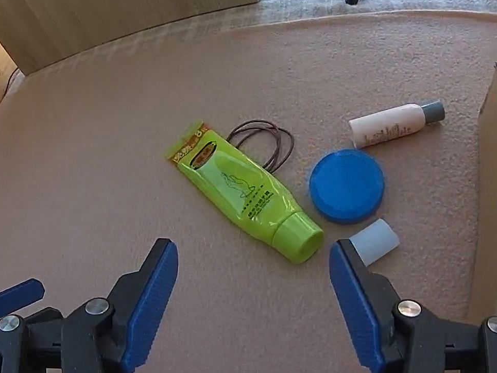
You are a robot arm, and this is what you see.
Query: With the wrist camera held in place, toward which side should the small white cap @ [377, 238] be moved to centre it horizontally in the image?
Result: left
Query: Tell me: right or left, which way does the blue round lid have to move to be centred across the width of the photo?
Result: left
Query: Is the blue round lid narrow enough to fit between gripper fingers opened all the way to 3 centimeters?
Result: no
